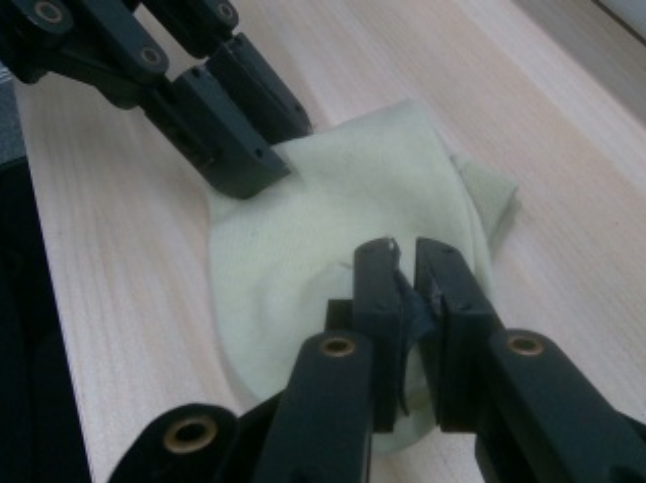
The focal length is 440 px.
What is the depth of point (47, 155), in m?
0.167
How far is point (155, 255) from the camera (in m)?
0.147
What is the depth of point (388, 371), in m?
0.069
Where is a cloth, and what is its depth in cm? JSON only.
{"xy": [375, 186], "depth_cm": 12.6}
